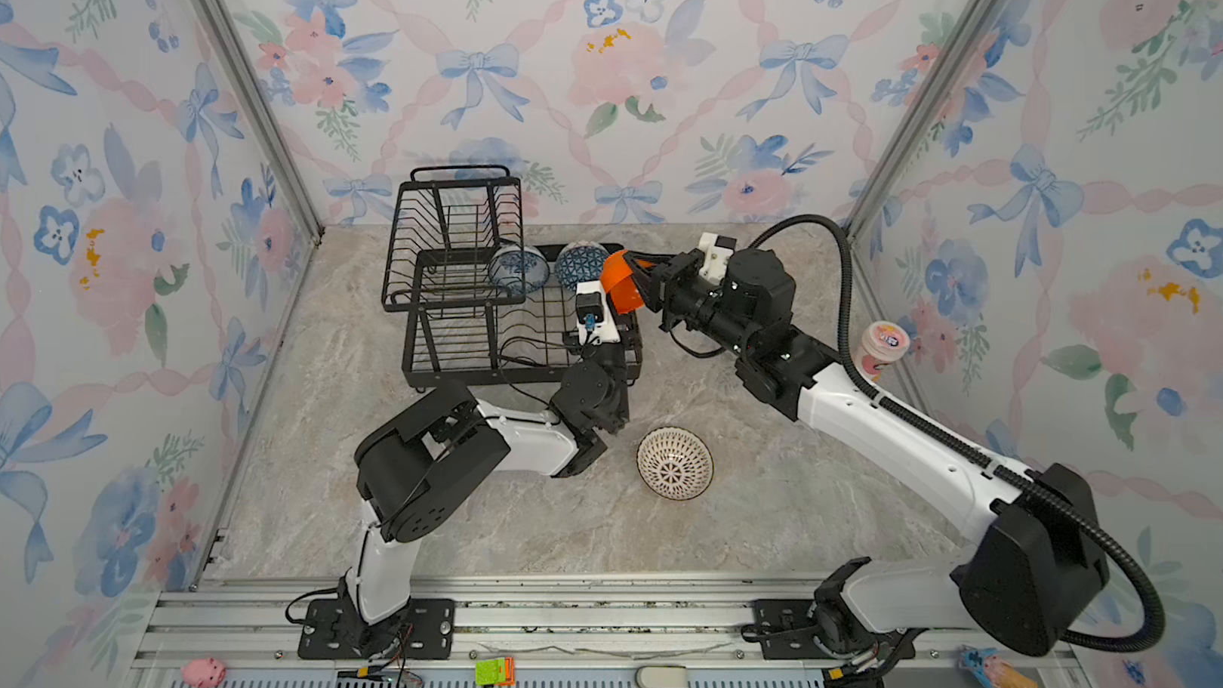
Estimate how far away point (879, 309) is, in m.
1.151
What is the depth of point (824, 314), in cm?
108.6
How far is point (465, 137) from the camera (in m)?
1.085
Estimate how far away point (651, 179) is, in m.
1.164
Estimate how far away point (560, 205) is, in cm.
121.7
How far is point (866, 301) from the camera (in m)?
1.121
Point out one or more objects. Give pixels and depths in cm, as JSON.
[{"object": "blue floral bowl", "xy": [517, 269], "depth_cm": 111.4}, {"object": "pink yogurt cup", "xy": [885, 341], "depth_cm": 91.9}]
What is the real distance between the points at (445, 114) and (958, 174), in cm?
90.1
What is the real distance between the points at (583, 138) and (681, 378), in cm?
48.9
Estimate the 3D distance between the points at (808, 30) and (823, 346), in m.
0.604
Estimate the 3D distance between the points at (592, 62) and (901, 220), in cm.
68.6
